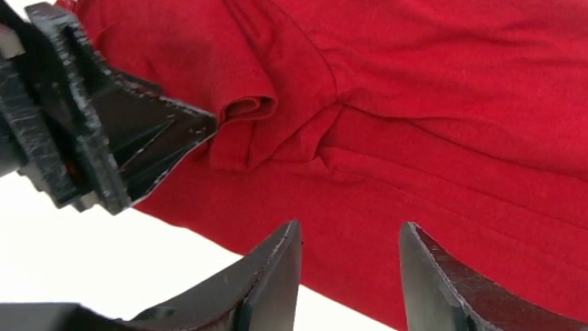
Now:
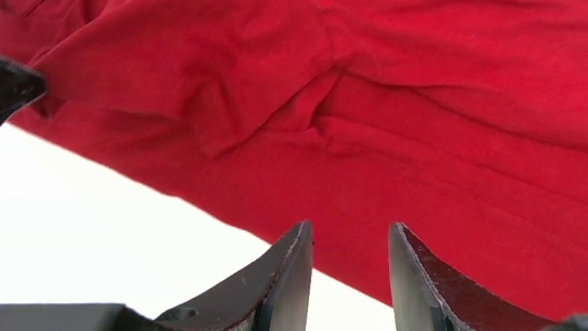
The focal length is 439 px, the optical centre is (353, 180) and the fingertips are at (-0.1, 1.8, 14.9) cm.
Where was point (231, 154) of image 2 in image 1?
[239, 184]
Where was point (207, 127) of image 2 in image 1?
[216, 158]
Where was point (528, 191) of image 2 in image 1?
[521, 214]
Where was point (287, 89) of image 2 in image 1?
[293, 122]
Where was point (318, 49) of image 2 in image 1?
[322, 85]
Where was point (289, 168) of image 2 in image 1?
[295, 196]
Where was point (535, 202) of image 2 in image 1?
[527, 224]
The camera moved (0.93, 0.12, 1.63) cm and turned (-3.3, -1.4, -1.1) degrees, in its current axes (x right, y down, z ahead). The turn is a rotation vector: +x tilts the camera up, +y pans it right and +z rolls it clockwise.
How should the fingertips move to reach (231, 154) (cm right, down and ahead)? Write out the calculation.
Match in image 1: (239, 184)
Lens distortion: small
Corrected for the turn = (239, 184) rotated by (3.3, 1.4, 1.1) degrees = (250, 157)
Disparity in x = 250 − 231 = 19 px
Pixels from centre = 250 − 353 = -103 px
Depth = (focal length × move right − pixels from centre × move ahead) / disparity = (439 × 0.93 − (-103) × 1.63) / 19 = (408.27 − (-167.89)) / 19 = 576.16 / 19 = 30.3 cm
Right of the camera = (x − centre x) × depth / focal length = (231 − 353) × 30.3 / 439 = -8.4 cm
Down from the camera = (y − centre y) × depth / focal length = (154 − 180) × 30.3 / 439 = -1.8 cm
From the fingertips = (right, down, depth) − fingertips = (-8.4, -1.8, 30.3) − (-0.1, 1.8, 14.9) = (-8.3, -3.6, 15.4) cm
Between the fingers? no
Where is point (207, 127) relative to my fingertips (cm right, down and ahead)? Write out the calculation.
Match in image 1: (216, 158)
Lens distortion: small
Corrected for the turn = (216, 158) rotated by (3.3, 1.4, 1.1) degrees = (228, 130)
Disparity in x = 228 − 207 = 21 px
Pixels from centre = 228 − 353 = -125 px
Depth = (focal length × move right − pixels from centre × move ahead) / disparity = (439 × 0.93 − (-125) × 1.63) / 21 = (408.27 − (-203.75)) / 21 = 612.02 / 21 = 29.1 cm
Right of the camera = (x − centre x) × depth / focal length = (207 − 353) × 29.1 / 439 = -9.7 cm
Down from the camera = (y − centre y) × depth / focal length = (127 − 180) × 29.1 / 439 = -3.5 cm
From the fingertips = (right, down, depth) − fingertips = (-9.7, -3.5, 29.1) − (-0.1, 1.8, 14.9) = (-9.6, -5.3, 14.2) cm
Between the fingers? no
